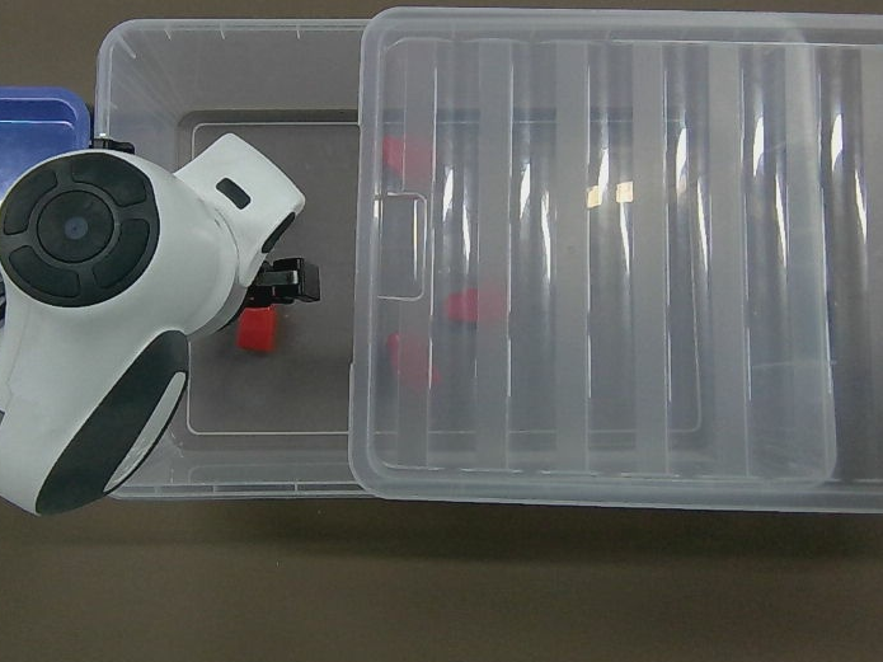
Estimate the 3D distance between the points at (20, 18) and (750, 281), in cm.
73.3
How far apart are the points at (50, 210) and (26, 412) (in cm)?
9.3
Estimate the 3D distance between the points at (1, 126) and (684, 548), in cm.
78.2
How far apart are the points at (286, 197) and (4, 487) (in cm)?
22.4
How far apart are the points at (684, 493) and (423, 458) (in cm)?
19.6
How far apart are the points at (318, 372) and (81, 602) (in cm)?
30.9
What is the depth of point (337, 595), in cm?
81.8
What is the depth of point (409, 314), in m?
0.677
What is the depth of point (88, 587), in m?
0.822
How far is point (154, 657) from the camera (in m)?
0.815
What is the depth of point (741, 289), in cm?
67.1
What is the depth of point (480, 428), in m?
0.668
